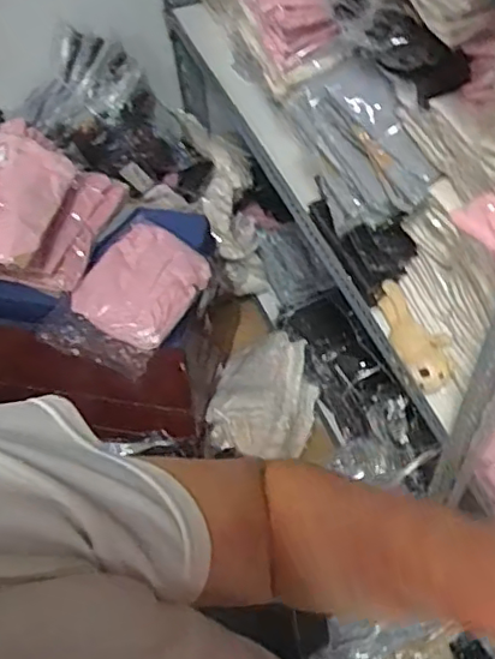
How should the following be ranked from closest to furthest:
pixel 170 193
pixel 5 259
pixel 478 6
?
1. pixel 478 6
2. pixel 5 259
3. pixel 170 193

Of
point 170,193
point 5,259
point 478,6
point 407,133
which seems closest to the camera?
point 478,6

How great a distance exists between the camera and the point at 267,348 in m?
1.724

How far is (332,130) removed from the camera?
983 millimetres

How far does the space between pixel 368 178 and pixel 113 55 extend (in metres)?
0.796

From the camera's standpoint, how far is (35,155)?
1319 mm

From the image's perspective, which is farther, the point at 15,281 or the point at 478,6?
the point at 15,281

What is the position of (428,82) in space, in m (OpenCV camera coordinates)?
(0.211, -0.288, 0.785)

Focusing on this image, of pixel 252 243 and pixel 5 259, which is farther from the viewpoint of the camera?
pixel 252 243

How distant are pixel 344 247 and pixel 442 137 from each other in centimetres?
33.4

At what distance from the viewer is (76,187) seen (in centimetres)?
134.9

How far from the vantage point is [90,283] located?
4.387 ft

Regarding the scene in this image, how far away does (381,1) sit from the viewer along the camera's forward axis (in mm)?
859

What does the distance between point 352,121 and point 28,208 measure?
0.651 m

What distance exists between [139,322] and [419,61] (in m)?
0.704

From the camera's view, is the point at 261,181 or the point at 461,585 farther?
the point at 261,181

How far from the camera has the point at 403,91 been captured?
85.0 cm

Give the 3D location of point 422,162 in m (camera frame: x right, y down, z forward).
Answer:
(0.229, -0.219, 0.881)

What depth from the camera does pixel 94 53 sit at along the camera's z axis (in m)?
1.453

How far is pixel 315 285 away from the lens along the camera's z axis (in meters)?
1.751

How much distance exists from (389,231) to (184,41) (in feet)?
3.153

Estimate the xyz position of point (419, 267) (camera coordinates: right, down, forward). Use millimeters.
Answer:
(262, -95, 1015)

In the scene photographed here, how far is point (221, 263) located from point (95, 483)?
1411 millimetres
